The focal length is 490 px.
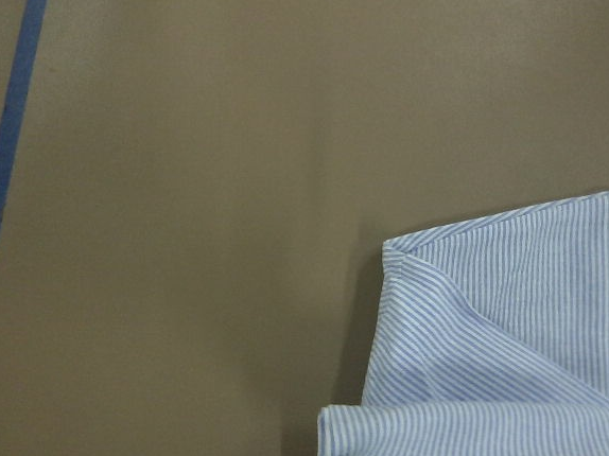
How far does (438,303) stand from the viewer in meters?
0.202

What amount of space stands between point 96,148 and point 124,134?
0.048 feet

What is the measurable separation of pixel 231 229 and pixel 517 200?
0.135 meters

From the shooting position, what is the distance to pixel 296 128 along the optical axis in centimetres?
23.5

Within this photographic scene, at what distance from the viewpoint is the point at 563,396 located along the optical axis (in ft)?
0.687

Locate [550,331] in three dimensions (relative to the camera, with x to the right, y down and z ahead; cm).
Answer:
(11.2, 4.7, 22.5)

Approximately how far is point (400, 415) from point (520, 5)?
20.9 cm

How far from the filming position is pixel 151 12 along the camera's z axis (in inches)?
9.52

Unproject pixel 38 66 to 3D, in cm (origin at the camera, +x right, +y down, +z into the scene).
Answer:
(-12.7, -7.7, 23.4)

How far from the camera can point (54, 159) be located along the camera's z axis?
0.227m

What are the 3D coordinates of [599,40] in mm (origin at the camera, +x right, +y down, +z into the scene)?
(149, -95, 250)

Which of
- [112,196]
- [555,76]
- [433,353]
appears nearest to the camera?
[433,353]

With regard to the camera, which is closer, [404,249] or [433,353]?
[433,353]

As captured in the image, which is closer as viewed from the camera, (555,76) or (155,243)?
(155,243)

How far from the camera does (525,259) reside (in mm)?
230

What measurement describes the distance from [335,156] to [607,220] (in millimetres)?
131

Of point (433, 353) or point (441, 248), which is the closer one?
point (433, 353)

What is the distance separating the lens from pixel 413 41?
0.805ft

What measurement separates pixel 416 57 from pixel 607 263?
0.132 m

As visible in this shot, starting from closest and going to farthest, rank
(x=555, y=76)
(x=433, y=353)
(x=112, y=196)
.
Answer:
(x=433, y=353) → (x=112, y=196) → (x=555, y=76)

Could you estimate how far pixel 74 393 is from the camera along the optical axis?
21.0cm

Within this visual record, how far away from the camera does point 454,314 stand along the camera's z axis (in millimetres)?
204

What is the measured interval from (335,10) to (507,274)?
15.3cm
